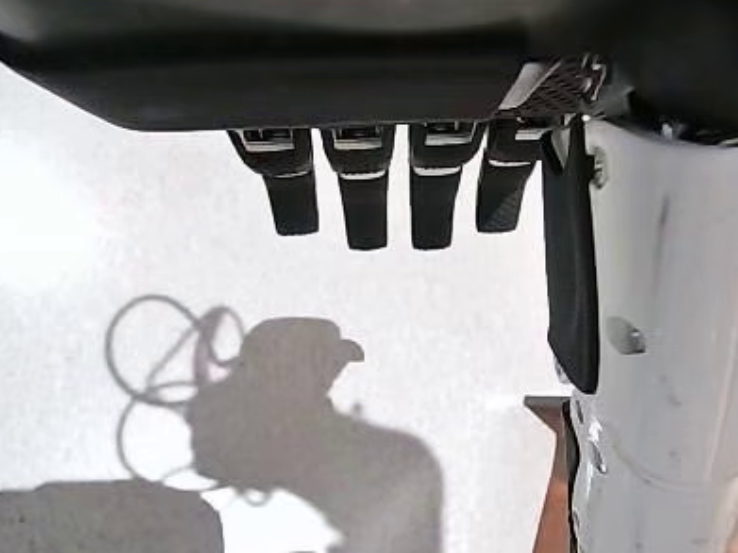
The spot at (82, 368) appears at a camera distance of 502 mm.
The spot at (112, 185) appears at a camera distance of 559 mm.
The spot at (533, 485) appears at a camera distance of 554 mm.
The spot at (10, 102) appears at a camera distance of 564 mm.
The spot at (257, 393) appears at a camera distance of 527 mm.
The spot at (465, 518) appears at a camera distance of 531 mm.
